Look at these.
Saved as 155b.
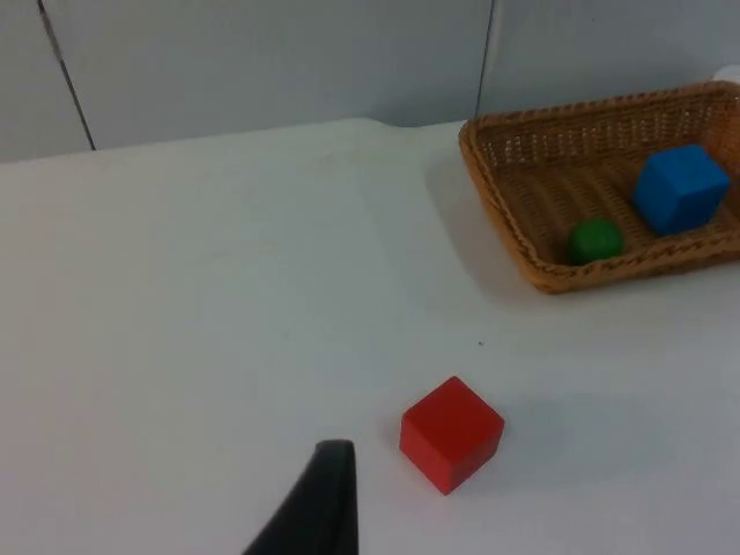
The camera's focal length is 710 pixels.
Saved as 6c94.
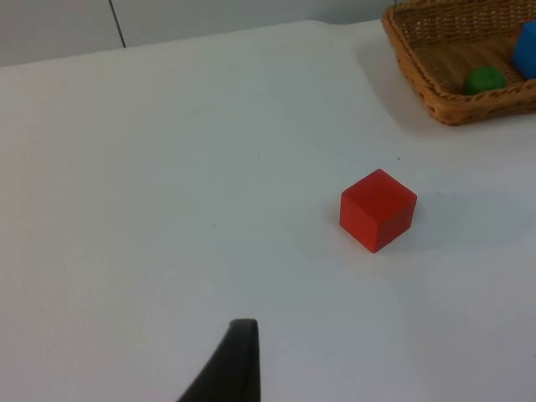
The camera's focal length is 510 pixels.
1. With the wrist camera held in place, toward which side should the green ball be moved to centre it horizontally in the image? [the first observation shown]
left
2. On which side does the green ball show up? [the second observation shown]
right
